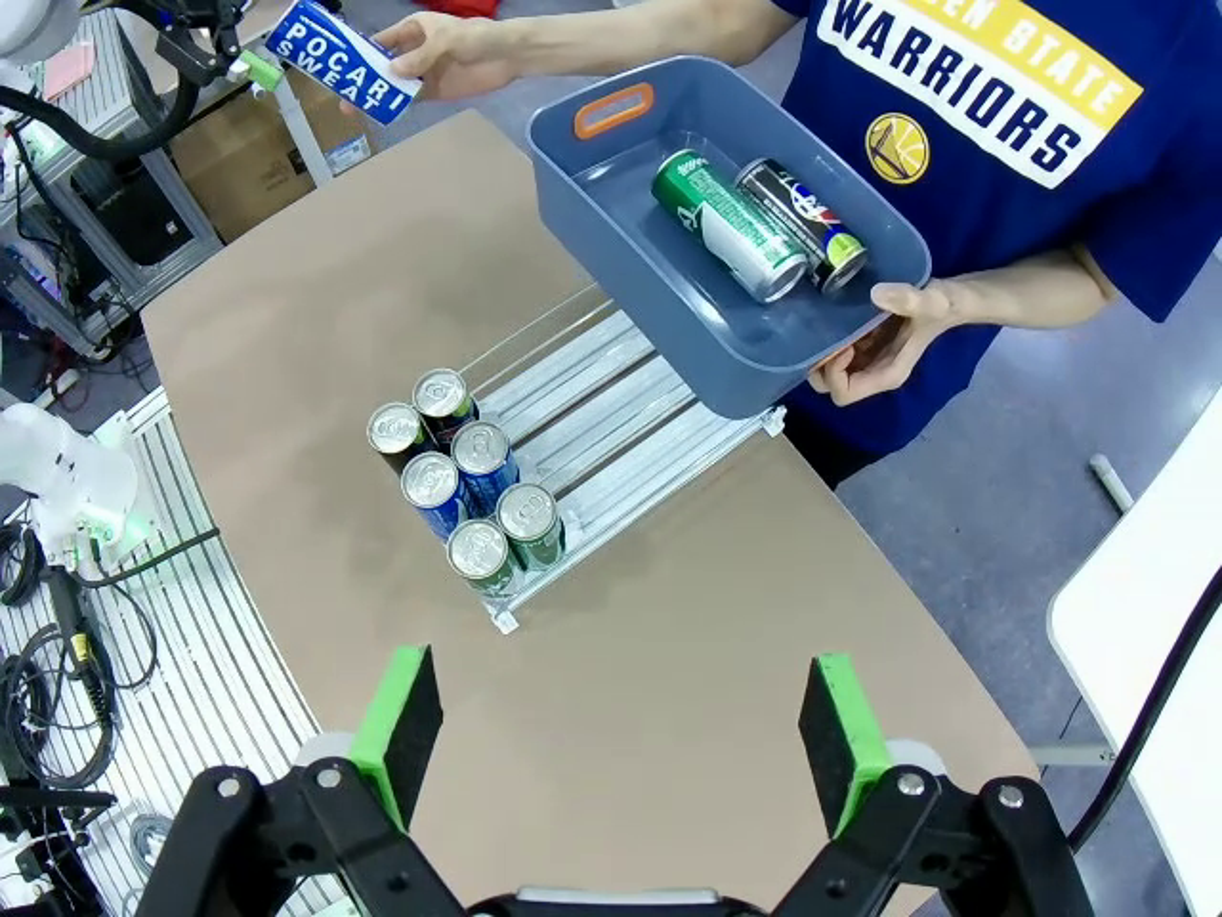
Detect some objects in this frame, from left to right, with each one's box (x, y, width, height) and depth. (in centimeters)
white table: [0, 388, 346, 529], 77.5 cm
white table: [0, 10, 221, 345], 123.3 cm
cardboard box: [170, 71, 204, 172], 167.4 cm
blue soda can: [265, 0, 157, 124], 41.3 cm
blue soda can: [401, 453, 71, 88], 58.7 cm
green soda can: [447, 520, 70, 78], 56.6 cm
blue soda can: [451, 420, 68, 96], 59.7 cm
green soda can: [496, 483, 69, 86], 57.8 cm
green soda can: [651, 149, 157, 155], 46.9 cm
white table: [1048, 394, 174, 523], 67.7 cm

